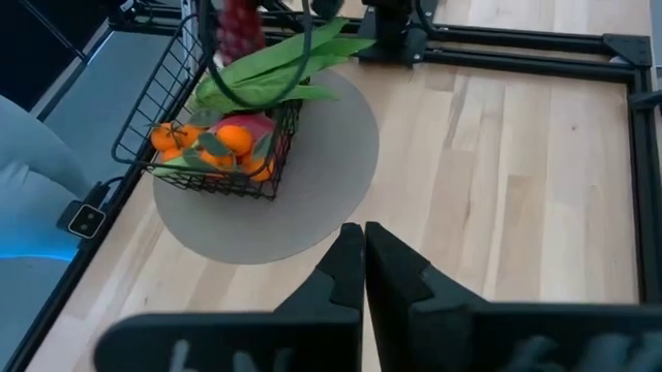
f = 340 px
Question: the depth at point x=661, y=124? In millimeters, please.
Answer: approximately 456 millimeters

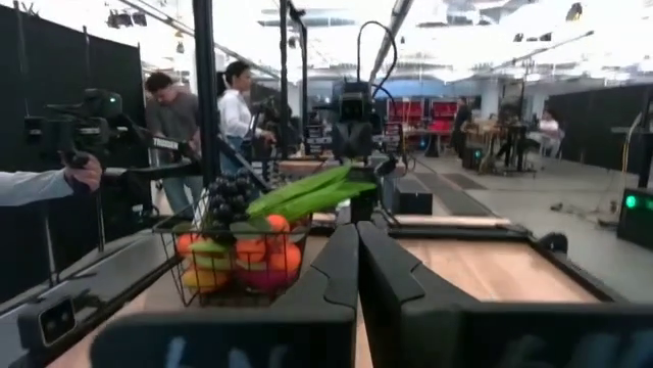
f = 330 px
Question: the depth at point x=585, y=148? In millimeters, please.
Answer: approximately 5243 millimeters

